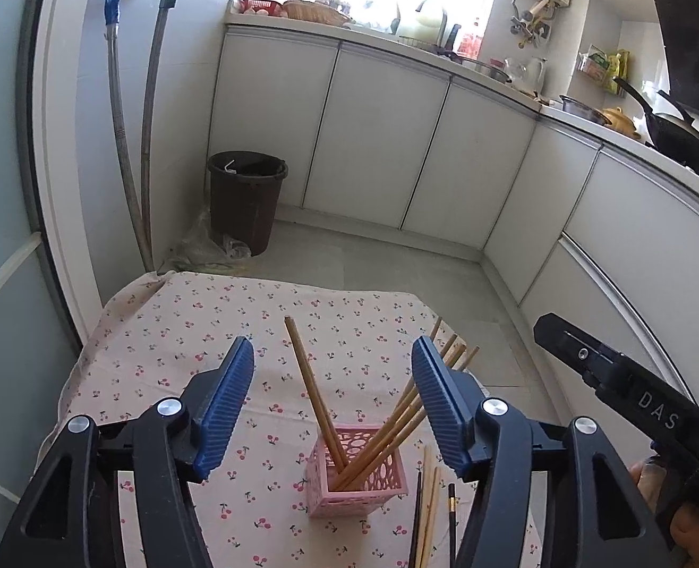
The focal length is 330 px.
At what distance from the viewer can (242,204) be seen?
90.8 centimetres

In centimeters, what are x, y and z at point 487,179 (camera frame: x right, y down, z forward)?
(55.3, -40.4, 117.3)

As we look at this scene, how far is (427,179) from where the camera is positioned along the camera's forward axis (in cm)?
117.3

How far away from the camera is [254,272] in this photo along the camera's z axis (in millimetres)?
1005

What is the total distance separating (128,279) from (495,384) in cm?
103.2

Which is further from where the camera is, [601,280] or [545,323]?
[601,280]

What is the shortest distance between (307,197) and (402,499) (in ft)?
3.54

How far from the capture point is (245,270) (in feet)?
3.19

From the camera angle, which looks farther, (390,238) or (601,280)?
(390,238)

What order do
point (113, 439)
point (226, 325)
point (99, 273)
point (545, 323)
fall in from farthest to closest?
point (99, 273)
point (226, 325)
point (545, 323)
point (113, 439)

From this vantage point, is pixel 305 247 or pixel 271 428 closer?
pixel 271 428

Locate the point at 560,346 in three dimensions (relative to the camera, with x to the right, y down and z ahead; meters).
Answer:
(0.106, 0.033, 0.138)

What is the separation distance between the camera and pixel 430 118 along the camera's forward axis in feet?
3.37

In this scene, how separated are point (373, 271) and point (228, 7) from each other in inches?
42.40

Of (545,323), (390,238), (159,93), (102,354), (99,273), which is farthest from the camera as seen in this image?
(390,238)

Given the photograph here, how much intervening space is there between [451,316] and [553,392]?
0.45m

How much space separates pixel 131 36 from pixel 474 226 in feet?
4.40

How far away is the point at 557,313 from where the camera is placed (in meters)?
0.87

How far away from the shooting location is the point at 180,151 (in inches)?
32.63

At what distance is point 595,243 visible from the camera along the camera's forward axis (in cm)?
74.1

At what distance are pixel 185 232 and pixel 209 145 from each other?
0.34m

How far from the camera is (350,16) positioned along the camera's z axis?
1217 mm

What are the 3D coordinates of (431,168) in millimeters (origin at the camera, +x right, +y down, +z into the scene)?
(308, -428, 1145)
